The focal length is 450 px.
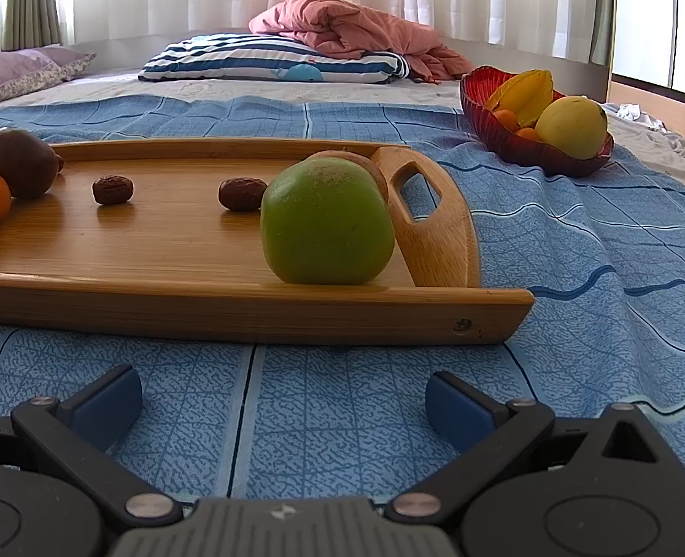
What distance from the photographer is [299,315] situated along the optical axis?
17.5cm

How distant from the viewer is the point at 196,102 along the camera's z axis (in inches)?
24.41

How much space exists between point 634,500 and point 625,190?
0.48 meters

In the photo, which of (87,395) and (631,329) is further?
(631,329)

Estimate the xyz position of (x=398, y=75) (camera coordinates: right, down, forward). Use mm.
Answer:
(162, -541, 1144)

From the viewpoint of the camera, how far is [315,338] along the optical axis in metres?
0.18

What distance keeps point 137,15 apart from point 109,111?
1240 mm

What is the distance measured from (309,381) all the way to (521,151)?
16.51 inches

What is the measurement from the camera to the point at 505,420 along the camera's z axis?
9.1cm

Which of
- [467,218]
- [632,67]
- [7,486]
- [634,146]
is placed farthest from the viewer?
[632,67]

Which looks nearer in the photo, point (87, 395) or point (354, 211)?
point (87, 395)

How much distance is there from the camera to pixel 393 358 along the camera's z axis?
0.592ft

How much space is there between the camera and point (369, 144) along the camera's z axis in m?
0.39

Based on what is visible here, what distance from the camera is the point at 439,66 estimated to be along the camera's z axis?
140.8cm

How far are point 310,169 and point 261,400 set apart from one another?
92mm

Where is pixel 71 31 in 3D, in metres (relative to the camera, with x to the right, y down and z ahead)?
(-1.047, -0.986, 1.390)

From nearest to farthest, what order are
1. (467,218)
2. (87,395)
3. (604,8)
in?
(87,395) → (467,218) → (604,8)

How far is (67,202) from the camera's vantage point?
0.28m

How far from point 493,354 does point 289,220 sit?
10.2 centimetres

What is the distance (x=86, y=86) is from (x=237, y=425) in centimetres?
127.8

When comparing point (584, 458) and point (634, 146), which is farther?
point (634, 146)

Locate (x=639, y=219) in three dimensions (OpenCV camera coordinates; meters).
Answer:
(0.281, -0.051, 0.363)

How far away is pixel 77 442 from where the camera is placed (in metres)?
0.07
